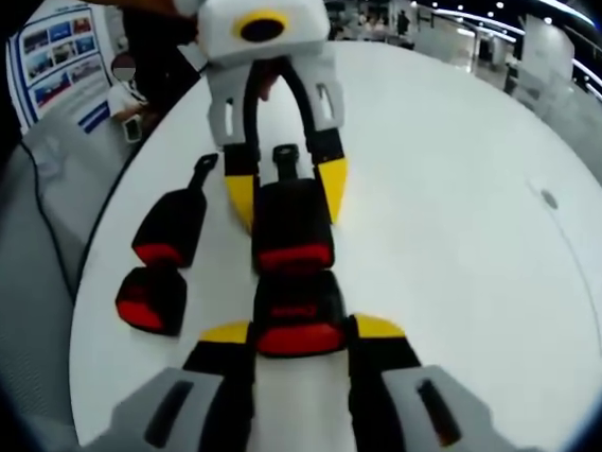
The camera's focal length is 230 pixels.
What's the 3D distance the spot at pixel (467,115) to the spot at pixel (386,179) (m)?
0.314 metres

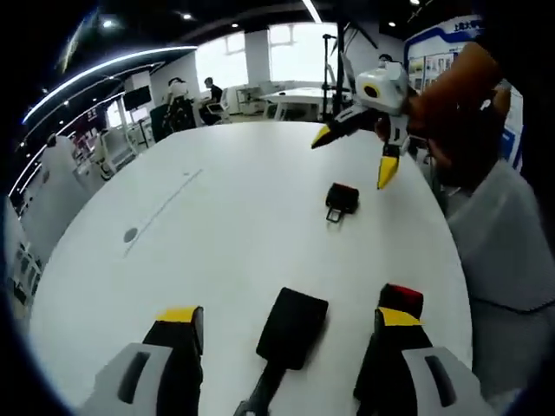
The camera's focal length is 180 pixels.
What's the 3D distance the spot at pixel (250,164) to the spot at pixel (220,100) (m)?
3.743 metres

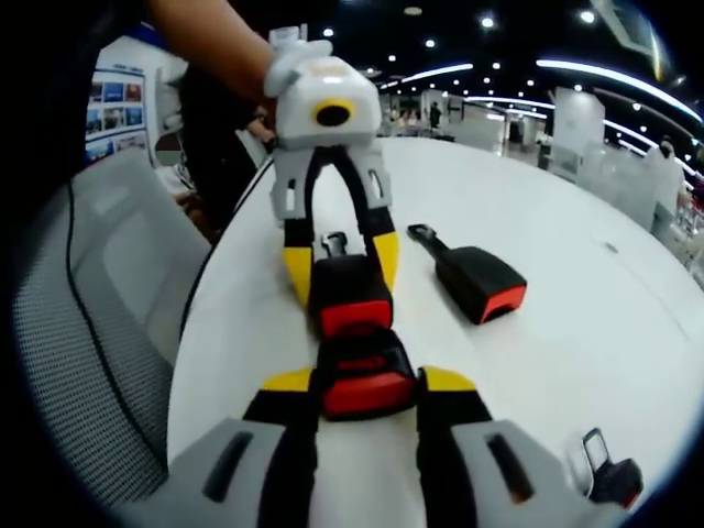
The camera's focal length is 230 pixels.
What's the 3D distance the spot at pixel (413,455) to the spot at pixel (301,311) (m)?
0.130 metres

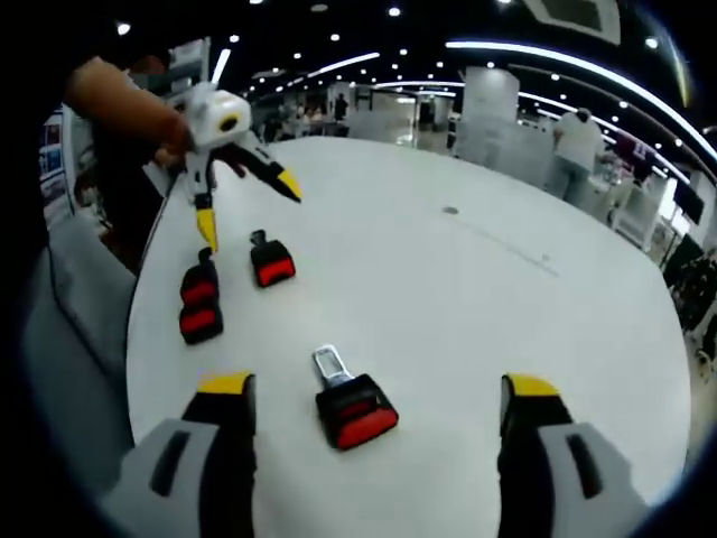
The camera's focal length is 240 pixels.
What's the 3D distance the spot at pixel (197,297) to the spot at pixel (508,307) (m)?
0.375 metres

